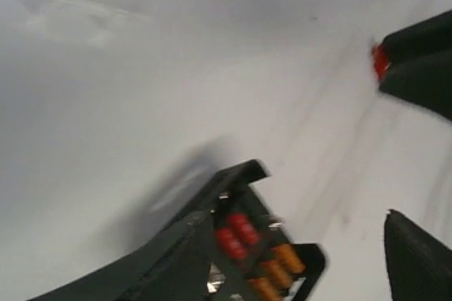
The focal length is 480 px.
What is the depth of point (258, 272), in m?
0.265
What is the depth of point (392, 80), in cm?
21.9
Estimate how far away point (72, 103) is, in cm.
23.8
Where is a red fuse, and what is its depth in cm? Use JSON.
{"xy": [240, 223], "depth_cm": 25.6}
